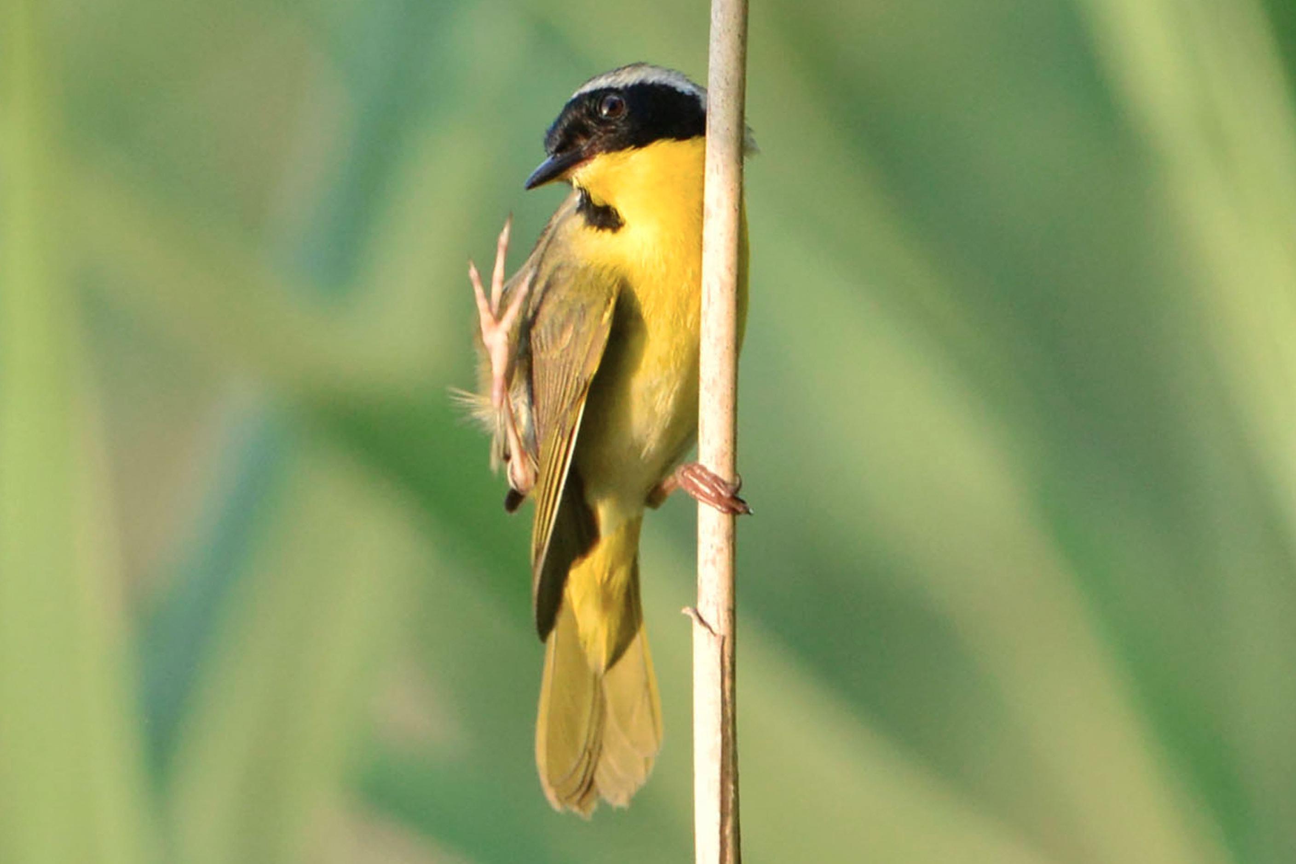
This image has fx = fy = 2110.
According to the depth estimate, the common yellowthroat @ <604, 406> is 31.1 centimetres from the camera.
